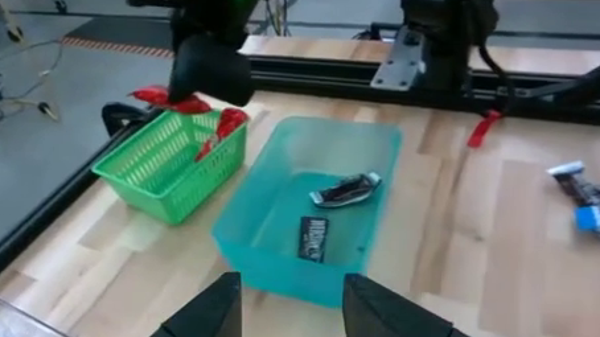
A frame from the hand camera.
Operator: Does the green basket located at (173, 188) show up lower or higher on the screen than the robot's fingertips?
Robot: higher
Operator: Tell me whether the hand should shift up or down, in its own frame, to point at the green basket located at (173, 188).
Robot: down
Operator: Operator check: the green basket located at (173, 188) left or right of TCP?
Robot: left
